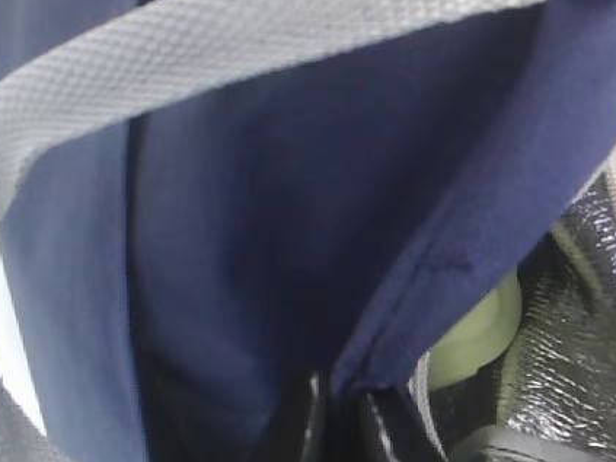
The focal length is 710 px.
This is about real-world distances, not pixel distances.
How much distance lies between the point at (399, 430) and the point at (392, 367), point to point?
1.6 cm

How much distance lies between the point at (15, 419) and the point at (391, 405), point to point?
7.2 cm

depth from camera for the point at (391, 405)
10.3 cm

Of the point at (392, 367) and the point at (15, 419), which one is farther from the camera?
The point at (15, 419)

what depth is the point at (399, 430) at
9.6 cm

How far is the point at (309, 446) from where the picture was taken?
9.2 cm

